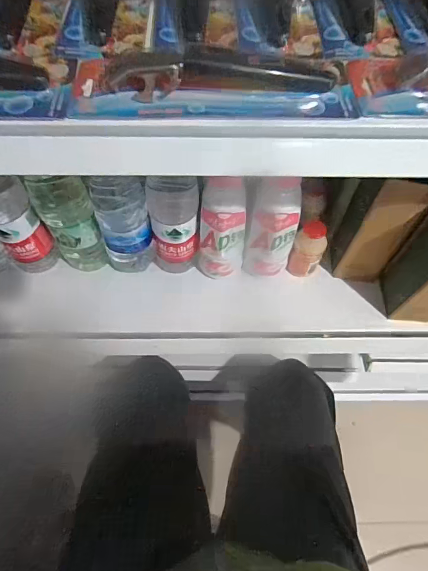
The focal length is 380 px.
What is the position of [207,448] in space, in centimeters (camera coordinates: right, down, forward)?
(-1.0, 27.2, 63.0)

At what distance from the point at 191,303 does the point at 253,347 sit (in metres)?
0.21

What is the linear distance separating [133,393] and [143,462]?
0.10 metres

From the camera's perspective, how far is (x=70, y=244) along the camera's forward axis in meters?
0.49

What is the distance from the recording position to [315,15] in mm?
343

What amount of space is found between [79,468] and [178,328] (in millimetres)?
248

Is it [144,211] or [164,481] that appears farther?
[164,481]

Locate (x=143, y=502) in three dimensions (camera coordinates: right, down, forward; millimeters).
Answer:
(-105, 322, 560)

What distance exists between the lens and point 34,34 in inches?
12.45

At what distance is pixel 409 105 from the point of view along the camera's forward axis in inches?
11.65

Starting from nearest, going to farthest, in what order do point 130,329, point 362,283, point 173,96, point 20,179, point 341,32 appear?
point 173,96 < point 341,32 < point 20,179 < point 362,283 < point 130,329

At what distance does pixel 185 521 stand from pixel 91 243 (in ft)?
1.45

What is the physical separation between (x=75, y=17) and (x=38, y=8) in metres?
0.04

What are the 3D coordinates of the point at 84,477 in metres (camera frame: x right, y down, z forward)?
(-0.182, 0.270, 0.530)

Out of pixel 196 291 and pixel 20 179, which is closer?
pixel 20 179

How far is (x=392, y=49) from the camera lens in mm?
322

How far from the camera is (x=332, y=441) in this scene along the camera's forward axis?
0.61 m

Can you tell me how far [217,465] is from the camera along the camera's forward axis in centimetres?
62.7

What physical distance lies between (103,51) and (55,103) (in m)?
0.07

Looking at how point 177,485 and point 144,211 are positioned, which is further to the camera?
point 177,485

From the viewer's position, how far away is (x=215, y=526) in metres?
0.59

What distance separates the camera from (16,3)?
0.34 meters

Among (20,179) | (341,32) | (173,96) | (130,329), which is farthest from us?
(130,329)
